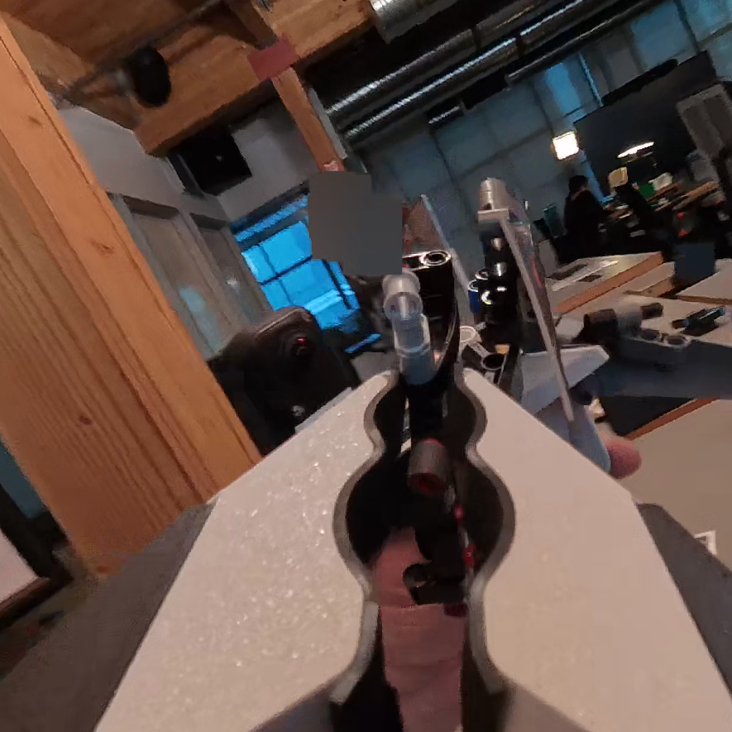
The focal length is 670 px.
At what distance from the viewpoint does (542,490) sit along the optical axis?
94 mm

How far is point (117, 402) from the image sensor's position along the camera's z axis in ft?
2.31

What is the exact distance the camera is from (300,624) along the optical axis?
0.243 feet

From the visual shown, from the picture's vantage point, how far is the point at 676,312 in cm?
121.4

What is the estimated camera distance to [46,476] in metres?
0.72

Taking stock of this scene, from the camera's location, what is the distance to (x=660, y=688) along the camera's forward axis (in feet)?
0.21

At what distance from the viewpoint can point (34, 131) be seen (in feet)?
2.49

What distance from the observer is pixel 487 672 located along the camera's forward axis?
0.07m

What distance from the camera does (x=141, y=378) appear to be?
0.70 m
